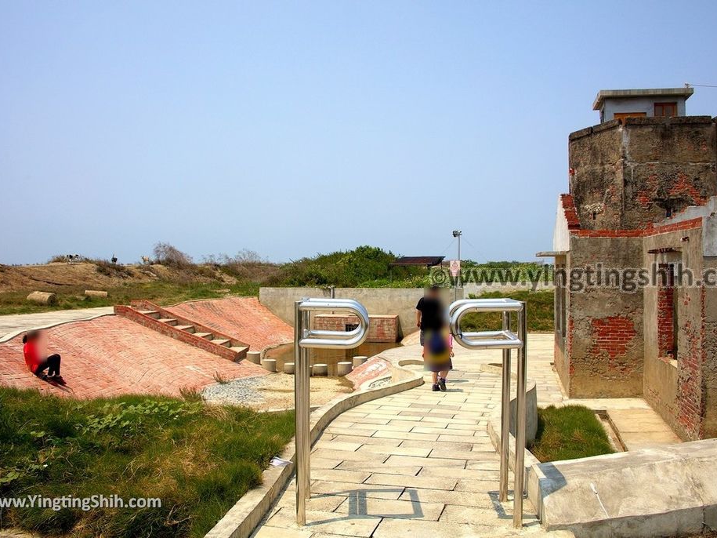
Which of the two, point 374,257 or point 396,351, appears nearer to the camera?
point 396,351

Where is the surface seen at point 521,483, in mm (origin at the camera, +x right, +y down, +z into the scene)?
(1125, 1480, 4409)

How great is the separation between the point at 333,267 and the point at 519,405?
105 ft

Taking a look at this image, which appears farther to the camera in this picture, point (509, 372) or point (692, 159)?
point (692, 159)

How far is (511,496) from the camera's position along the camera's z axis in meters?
5.22

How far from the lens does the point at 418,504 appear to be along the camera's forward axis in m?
4.95

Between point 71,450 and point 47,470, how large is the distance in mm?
405

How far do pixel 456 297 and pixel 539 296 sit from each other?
3504 mm

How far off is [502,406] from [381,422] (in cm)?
328

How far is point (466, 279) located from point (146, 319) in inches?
664

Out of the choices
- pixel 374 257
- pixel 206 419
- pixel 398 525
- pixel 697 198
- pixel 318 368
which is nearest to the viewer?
pixel 398 525

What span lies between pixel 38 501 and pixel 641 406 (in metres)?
10.1

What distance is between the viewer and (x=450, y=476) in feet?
18.7

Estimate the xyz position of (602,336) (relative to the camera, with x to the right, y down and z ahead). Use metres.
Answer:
(4.67, 1.30, 12.19)

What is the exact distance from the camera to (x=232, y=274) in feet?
163

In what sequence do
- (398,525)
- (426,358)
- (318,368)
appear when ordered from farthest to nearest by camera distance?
(318,368) → (426,358) → (398,525)

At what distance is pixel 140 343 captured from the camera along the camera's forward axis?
18840 millimetres

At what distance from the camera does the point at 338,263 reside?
37.6 m

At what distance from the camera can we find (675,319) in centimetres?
1070

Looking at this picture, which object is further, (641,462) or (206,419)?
(206,419)

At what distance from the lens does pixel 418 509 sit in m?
4.85

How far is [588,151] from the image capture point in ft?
46.9

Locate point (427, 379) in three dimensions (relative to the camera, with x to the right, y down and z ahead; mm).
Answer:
(1257, 2009, 11651)
